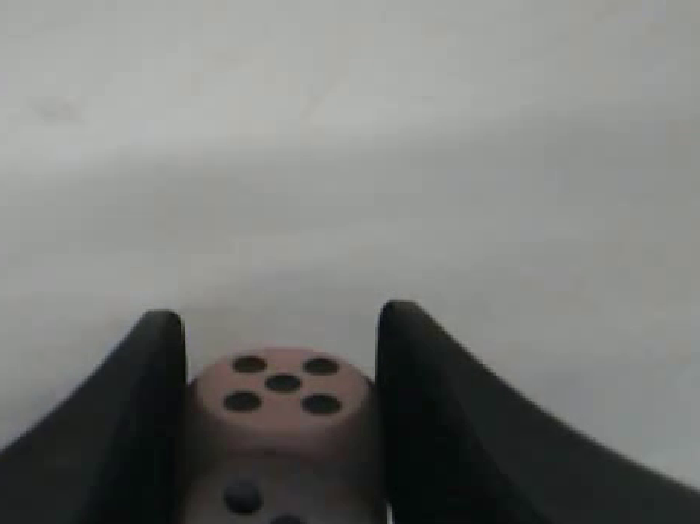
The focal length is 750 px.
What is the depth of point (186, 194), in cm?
19.7
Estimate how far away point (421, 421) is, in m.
0.093
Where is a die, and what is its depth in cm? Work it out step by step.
Position in the image: (282, 463)
Endpoints: (180, 465), (382, 465)
Size in the image = 382 − 180 = 202 px
Real size ≈ 2.8 cm
Depth = focal length × real size / size in the image = 750 × 2.8 / 202 = 10.4 cm
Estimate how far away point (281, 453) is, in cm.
10.1
